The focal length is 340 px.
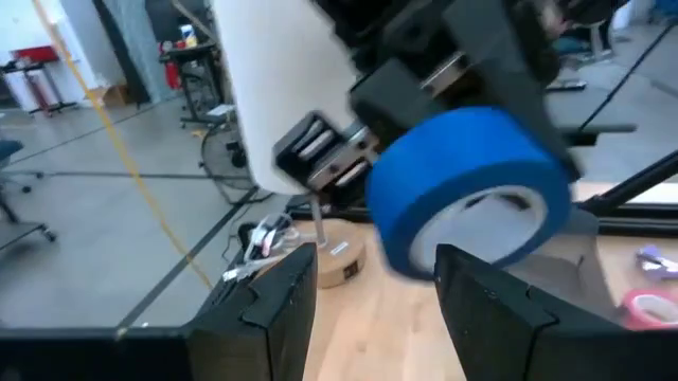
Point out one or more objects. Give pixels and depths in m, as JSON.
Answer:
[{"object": "roll", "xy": [466, 191], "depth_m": 0.091}]

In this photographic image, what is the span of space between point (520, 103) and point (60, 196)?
4.093 m

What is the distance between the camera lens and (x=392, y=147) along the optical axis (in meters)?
0.109

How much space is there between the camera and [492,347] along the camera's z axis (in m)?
0.073

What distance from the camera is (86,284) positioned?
2.012 meters

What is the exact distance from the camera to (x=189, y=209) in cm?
266.6

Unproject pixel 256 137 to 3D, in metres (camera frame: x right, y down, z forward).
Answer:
(-0.104, -0.071, 0.422)

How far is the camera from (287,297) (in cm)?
7.1

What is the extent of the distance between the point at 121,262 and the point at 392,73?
2.502 metres

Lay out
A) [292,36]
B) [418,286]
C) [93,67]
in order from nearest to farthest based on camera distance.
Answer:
[292,36] < [418,286] < [93,67]

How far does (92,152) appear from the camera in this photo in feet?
13.692

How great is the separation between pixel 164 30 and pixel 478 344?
5.046m

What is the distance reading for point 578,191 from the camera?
0.644 metres

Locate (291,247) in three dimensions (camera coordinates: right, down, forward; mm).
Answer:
(-79, 84, 545)

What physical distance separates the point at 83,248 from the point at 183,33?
298.3 cm

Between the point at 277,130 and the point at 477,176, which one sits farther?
the point at 277,130

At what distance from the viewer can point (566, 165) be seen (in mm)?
100

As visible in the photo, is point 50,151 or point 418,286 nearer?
point 418,286
